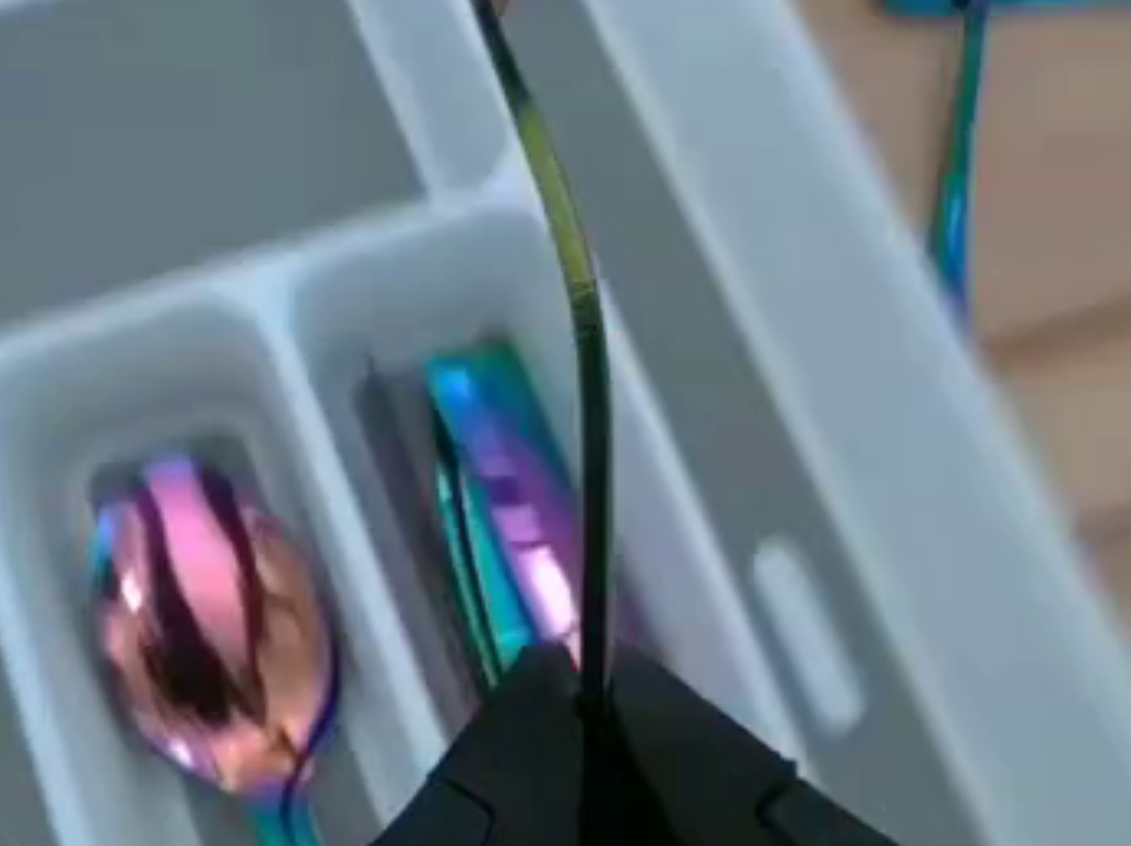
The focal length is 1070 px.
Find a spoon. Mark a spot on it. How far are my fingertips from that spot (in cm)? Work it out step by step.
Where the fingertips would meet: pixel (572, 697), depth ≈ 11.0 cm
Spoon: pixel (214, 631), depth ≈ 19.4 cm
Forward = object depth − fingertip depth = 19.4 − 11.0 = 8.4 cm
Right of the fingertips ≈ -5.7 cm
Down from the fingertips ≈ 0.3 cm
Straight-line distance = √(forward² + right² + down²) = √(8.4² + (-5.7)² + 0.3²) = 10.2 cm
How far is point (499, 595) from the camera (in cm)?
20.6
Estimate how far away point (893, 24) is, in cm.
27.9
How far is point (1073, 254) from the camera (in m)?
0.27
